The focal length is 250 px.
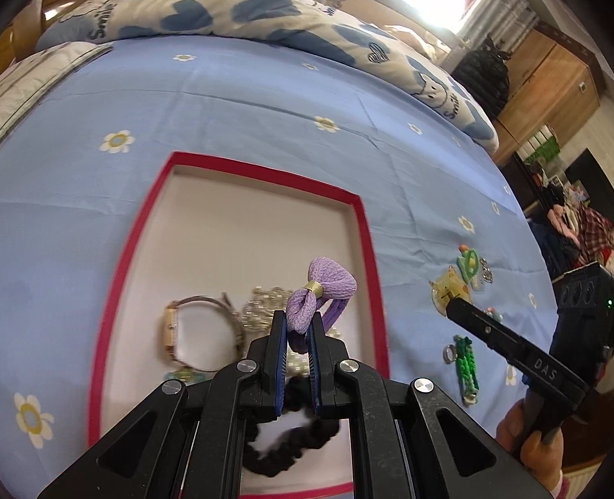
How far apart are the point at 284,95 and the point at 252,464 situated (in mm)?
502

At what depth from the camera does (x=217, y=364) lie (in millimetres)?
156

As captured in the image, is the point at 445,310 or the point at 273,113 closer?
the point at 445,310

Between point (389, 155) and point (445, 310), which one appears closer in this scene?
point (445, 310)

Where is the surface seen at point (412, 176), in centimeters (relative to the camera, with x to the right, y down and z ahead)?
(19.5, -13.5, 40.8)

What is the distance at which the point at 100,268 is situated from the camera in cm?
14.9

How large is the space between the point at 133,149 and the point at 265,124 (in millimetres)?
186

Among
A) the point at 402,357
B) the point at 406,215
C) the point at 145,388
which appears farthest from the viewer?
the point at 406,215

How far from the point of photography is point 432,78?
696mm

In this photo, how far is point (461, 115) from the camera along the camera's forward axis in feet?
2.55

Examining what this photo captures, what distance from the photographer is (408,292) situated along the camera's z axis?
0.874 ft

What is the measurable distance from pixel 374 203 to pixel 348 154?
9.3cm

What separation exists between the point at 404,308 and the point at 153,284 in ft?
0.81

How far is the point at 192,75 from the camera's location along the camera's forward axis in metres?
0.33

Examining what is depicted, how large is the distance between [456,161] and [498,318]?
478 mm

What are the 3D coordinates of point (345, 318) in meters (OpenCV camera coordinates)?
(0.036, 0.063, 0.217)

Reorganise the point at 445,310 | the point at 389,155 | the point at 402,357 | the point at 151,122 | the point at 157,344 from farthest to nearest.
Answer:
the point at 389,155 > the point at 151,122 > the point at 402,357 > the point at 445,310 > the point at 157,344

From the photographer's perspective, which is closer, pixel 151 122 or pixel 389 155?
pixel 151 122

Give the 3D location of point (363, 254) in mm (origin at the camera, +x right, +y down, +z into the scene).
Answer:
(58, 4, 245)

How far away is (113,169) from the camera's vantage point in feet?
0.64

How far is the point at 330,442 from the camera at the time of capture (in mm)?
151

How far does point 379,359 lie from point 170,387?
0.17 meters

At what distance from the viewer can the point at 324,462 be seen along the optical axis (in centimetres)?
14.0
